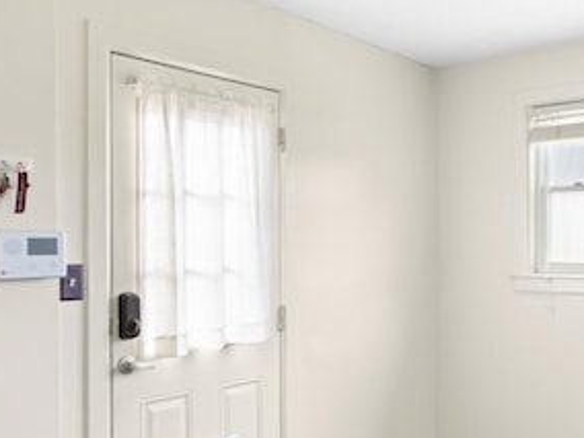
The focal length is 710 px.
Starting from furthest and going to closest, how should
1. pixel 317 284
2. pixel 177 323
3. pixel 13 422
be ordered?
pixel 317 284
pixel 177 323
pixel 13 422

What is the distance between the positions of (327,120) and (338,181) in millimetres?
308

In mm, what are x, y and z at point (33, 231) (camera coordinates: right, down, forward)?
(-832, 52, 2552)

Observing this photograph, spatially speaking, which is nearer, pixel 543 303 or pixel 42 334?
pixel 42 334

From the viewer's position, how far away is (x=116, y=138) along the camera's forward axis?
2.84 m

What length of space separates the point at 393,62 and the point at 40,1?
1.96m

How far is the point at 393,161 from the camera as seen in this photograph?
3.99 metres

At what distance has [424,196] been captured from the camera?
4158mm

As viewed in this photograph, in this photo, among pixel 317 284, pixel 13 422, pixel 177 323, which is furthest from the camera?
pixel 317 284

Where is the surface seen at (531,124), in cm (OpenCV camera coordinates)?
(130, -52, 378)

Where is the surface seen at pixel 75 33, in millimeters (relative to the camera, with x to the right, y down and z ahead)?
(-735, -636, 2758)

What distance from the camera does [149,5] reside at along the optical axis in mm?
2967

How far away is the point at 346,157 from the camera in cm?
373

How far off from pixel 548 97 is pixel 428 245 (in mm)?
1080

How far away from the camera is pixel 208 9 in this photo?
3.16 m

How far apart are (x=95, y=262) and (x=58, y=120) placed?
501 millimetres

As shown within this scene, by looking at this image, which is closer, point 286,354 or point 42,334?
point 42,334

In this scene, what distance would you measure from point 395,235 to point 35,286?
2.02m

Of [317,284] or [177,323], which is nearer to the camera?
[177,323]

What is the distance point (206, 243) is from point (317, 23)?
4.17ft

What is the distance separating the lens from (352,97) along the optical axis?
3.78 m

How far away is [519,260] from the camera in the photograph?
378cm

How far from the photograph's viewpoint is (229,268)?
3143 mm
